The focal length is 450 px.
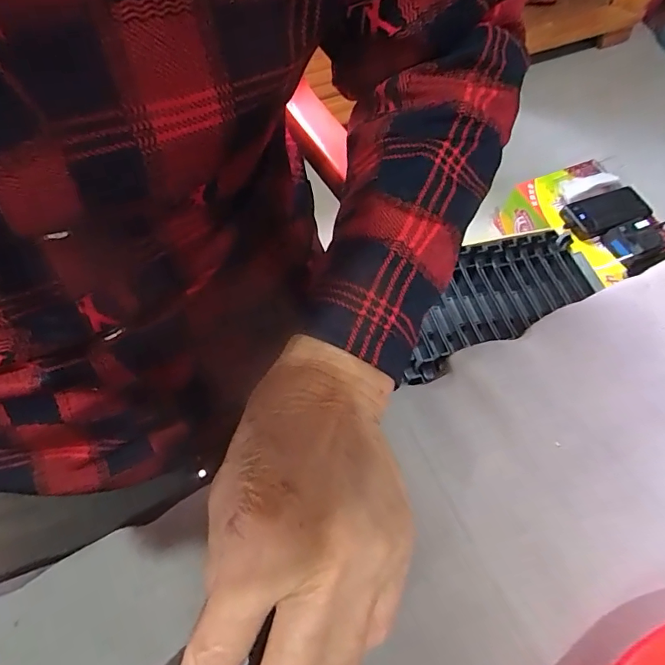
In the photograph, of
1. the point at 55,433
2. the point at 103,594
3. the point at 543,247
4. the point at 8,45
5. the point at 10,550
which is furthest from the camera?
the point at 543,247

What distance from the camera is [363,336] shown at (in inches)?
7.66

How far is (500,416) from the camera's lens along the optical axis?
0.808 feet

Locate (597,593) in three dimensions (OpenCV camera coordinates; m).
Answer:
(0.118, 0.116, 0.215)

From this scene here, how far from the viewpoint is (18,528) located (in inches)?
11.65

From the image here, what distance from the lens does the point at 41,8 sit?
0.389ft

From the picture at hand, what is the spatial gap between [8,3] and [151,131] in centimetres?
5.0

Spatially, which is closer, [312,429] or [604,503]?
[312,429]

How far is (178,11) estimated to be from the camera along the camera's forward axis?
14.5 centimetres

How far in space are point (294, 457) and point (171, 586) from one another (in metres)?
0.097

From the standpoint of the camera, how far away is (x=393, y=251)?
0.203 m

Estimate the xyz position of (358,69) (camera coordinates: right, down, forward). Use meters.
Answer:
(0.014, -0.148, 0.244)

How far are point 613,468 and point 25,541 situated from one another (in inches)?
14.20

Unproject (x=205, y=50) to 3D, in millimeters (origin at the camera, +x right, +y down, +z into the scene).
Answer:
(-46, -101, 152)

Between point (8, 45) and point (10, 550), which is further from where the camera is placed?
point (10, 550)

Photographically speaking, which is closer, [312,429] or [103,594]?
[312,429]

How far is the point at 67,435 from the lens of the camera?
9.85 inches

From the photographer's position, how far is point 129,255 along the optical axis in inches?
7.84

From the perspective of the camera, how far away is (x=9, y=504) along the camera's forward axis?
11.82 inches

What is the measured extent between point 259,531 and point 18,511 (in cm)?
25.8

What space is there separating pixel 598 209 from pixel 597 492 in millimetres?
808

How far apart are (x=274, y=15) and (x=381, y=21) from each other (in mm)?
74

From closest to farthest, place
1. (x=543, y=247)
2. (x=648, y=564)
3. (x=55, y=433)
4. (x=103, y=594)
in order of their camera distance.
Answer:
(x=103, y=594) < (x=648, y=564) < (x=55, y=433) < (x=543, y=247)
